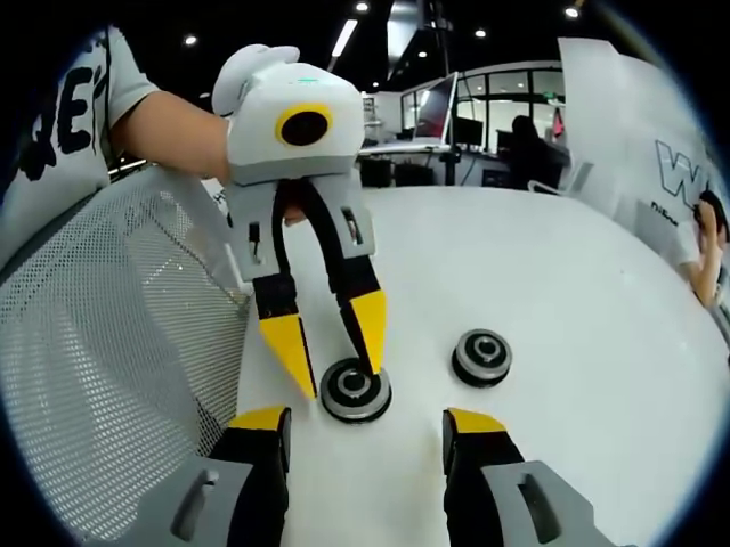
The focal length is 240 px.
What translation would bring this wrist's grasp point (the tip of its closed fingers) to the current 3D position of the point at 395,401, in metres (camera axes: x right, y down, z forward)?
(0.014, 0.009, 0.017)

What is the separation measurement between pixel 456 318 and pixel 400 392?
0.288 feet

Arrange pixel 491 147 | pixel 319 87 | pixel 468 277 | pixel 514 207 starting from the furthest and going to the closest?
pixel 491 147, pixel 514 207, pixel 468 277, pixel 319 87

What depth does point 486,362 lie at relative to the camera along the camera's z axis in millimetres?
139

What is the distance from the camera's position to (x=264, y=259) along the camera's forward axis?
0.120m

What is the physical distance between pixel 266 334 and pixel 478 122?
9.351ft

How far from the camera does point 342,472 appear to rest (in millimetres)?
106

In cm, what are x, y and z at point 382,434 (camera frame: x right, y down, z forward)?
(0.9, 8.5, 12.4)

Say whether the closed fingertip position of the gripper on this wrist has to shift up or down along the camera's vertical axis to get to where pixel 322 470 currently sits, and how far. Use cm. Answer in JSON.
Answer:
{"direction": "down", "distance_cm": 3.9}

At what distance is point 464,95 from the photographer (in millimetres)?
2833

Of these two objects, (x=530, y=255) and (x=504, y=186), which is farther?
(x=504, y=186)

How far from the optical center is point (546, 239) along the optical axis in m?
0.340

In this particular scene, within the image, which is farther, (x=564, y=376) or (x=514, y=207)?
(x=514, y=207)

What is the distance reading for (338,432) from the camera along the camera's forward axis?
126 mm

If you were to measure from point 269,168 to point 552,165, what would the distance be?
232.2cm

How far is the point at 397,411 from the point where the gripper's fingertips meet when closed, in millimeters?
23

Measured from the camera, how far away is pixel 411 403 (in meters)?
0.140

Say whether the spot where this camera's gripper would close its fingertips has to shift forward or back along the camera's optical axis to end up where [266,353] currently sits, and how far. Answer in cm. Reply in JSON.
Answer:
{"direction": "forward", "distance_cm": 5.1}

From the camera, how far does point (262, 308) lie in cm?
11.6

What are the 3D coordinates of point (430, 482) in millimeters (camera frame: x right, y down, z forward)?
(35, 105, 97)

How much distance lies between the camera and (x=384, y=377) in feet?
0.451

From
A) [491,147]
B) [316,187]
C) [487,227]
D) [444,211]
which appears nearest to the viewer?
[316,187]

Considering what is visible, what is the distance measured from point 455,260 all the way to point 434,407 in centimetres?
19.3

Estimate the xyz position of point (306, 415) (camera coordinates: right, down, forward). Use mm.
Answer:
(-39, 79, 135)

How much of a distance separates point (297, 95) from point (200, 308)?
7.64 inches

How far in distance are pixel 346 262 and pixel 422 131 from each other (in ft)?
2.604

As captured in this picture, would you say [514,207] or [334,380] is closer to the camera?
[334,380]
